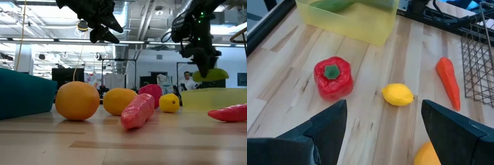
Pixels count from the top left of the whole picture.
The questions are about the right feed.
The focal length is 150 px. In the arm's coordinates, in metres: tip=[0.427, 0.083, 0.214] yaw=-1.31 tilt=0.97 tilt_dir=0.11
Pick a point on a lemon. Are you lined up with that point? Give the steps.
Lemon: pixel (398, 94)
Going straight down, the gripper lands at: (353, 156)
Error right in the image ≈ 0.082 m
Error up in the image ≈ 0.113 m
Image right, in the arm's axes = (cos(yaw), sin(yaw)) = (cos(-1.31), sin(-1.31)) = (0.258, -0.966)
Image up, in the arm's axes = (-sin(yaw), cos(yaw)) = (0.966, 0.258)
Move = error right × image right + error up × image up = 0.082 × (0.258, -0.966) + 0.113 × (0.966, 0.258) = (0.130, -0.050) m
New position = tip + move = (0.427, 0.083) + (0.130, -0.050) = (0.557, 0.033) m
Length of the move = √(0.130² + (-0.050)²) = 0.139 m
Lined up (within 0.02 m)? 0.139 ≥ 0.02, so no
